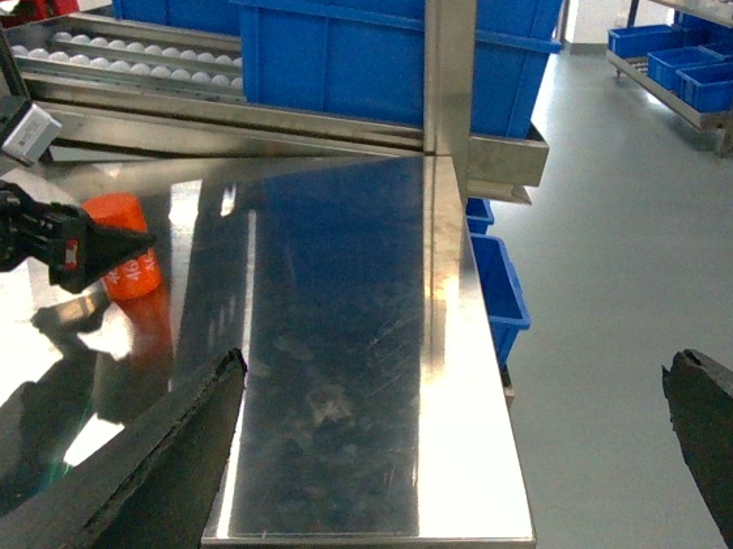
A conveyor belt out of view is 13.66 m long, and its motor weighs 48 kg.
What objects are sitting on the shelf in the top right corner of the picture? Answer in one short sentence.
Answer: They are blue plastic bins.
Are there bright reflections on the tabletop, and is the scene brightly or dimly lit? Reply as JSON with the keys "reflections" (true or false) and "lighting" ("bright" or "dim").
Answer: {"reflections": true, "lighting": "bright"}
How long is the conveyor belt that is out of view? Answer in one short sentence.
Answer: The conveyor belt is 13.66 m long.
Camera view: the point seen at <137, 272> left or right of the gripper?
Answer: Left.
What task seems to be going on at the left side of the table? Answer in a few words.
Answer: Gripping an orange cylindrical object.
